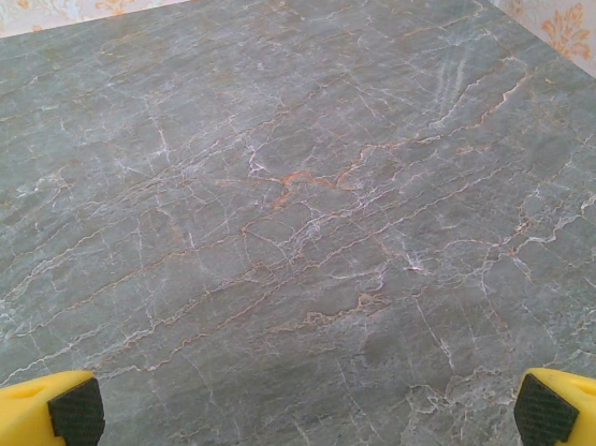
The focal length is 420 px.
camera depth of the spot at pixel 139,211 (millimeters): 222
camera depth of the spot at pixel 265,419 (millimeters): 149
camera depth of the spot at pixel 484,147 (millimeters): 231
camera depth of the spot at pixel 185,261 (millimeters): 199
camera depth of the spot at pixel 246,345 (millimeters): 168
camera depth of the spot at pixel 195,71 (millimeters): 309
